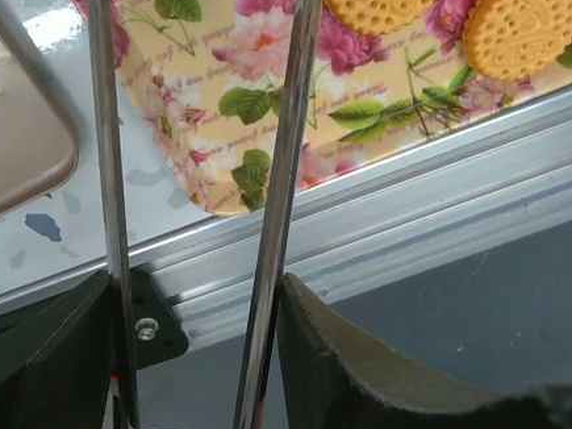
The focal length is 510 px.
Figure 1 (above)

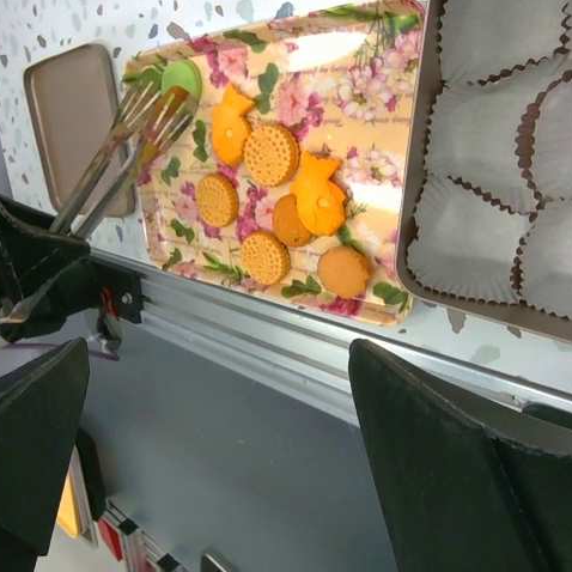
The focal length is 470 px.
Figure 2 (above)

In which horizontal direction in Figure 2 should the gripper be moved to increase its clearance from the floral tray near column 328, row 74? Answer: left
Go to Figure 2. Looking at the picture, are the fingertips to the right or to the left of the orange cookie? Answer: left
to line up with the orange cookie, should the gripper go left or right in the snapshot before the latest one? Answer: right
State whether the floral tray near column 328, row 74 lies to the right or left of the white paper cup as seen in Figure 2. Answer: left
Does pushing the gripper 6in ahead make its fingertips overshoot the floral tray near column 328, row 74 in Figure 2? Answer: no
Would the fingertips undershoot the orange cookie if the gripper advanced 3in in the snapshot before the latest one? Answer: yes
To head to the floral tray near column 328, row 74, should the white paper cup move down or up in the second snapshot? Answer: up
